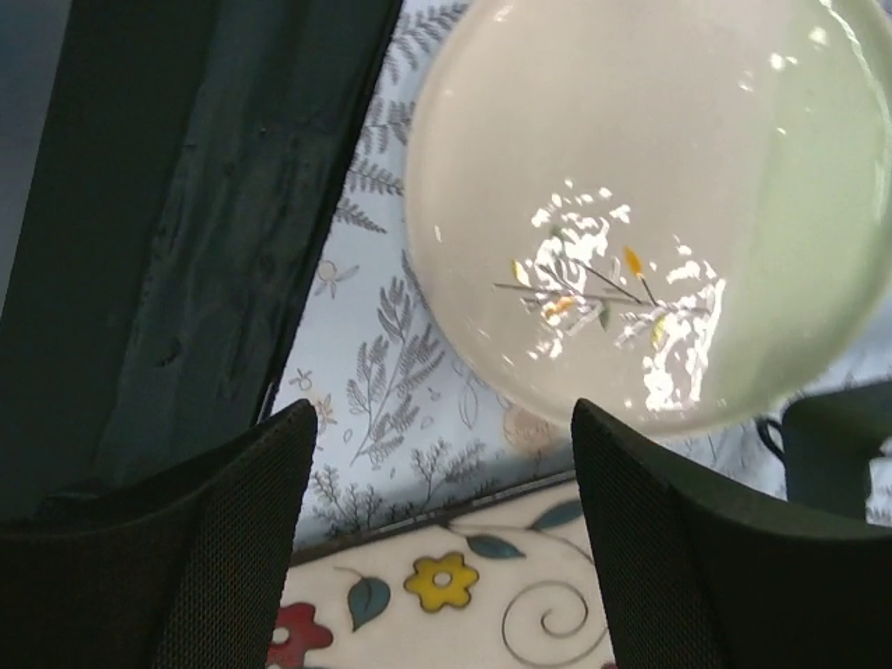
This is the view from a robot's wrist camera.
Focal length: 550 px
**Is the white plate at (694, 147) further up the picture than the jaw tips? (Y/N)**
Y.

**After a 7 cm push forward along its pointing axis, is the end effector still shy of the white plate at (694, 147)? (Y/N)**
Y.

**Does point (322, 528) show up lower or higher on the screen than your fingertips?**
Lower.

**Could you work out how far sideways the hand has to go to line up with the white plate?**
10.4 cm to the right.

